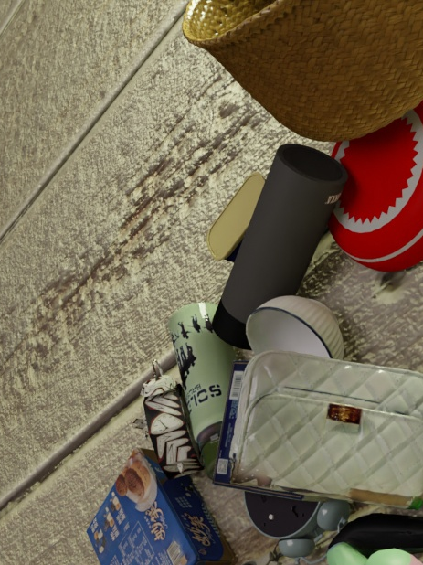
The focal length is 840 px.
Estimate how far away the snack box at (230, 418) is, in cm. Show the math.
Edge pixels: (237, 360), (316, 501)
True span across the line of sight: about 17.6 cm
Span in the image = sqrt((316 - 237)^2 + (501 - 360)^2) = 162 px
Depth = focal length * true span / span in the image = 840 * 17.6 / 162 = 91.3 cm
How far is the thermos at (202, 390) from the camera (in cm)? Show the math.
Edge pixels: (173, 312), (210, 477)
True span across the line of sight: about 21.3 cm
Span in the image = sqrt((210 - 173)^2 + (477 - 312)^2) = 169 px
Depth = focal length * true span / span in the image = 840 * 21.3 / 169 = 105.9 cm
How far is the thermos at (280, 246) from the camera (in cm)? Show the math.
Edge pixels: (317, 150), (237, 347)
True span across the line of sight: about 24.6 cm
Span in the image = sqrt((317 - 237)^2 + (347 - 150)^2) = 213 px
Depth = focal length * true span / span in the image = 840 * 24.6 / 213 = 97.0 cm
